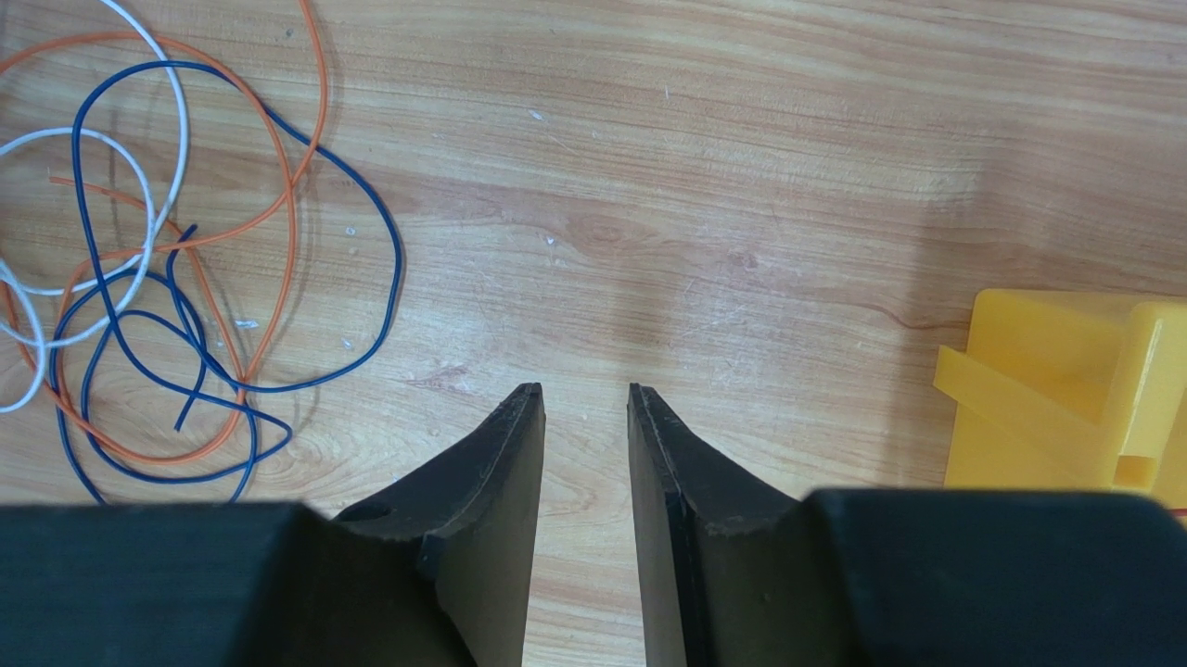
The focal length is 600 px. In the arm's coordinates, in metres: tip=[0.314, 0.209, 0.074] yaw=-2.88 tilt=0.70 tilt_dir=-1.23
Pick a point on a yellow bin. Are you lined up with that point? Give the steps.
Yellow bin: pixel (1073, 376)
Spot straight below the gripper: (598, 350)
Offset right in the picture ≈ 0.118 m
Offset up in the picture ≈ 0.007 m (as if seen from straight overhead; perspective puts the point's pixel below the landing spot)
Picture right, in the arm's axes = (cos(yaw), sin(yaw)) = (cos(-2.88), sin(-2.88)) = (-0.966, -0.259)
Picture up, in the arm's axes = (-sin(yaw), cos(yaw)) = (0.259, -0.966)
Move = offset right * picture right + offset up * picture up = 0.118 * (-0.966, -0.259) + 0.007 * (0.259, -0.966) = (-0.112, -0.037) m
Goal = tip + move = (0.314, 0.209) + (-0.112, -0.037) = (0.202, 0.172) m
Distance to move = sqrt((-0.112)^2 + (-0.037)^2) = 0.118 m
Lined up (within 0.02 m)? 0.118 >= 0.02, so no
